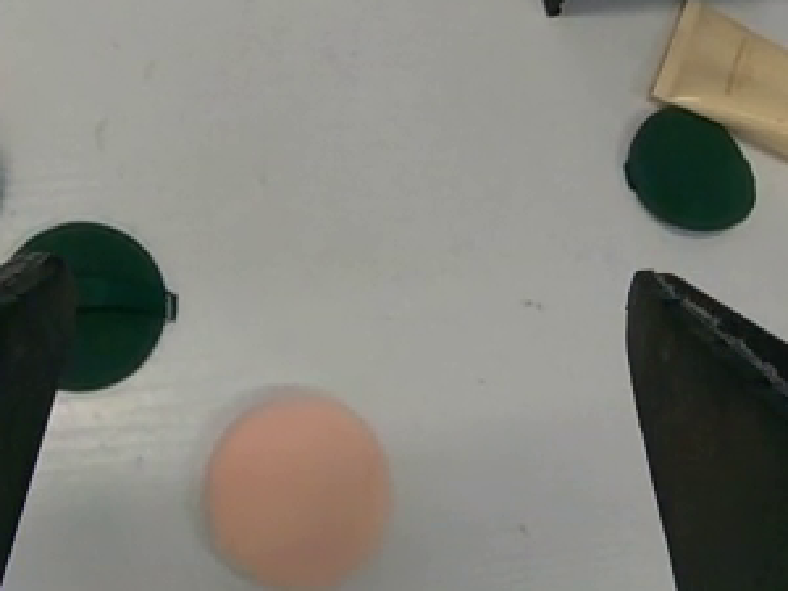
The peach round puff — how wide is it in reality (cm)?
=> Approx. 6.1 centimeters
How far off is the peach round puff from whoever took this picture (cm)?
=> Approx. 32.8 centimeters
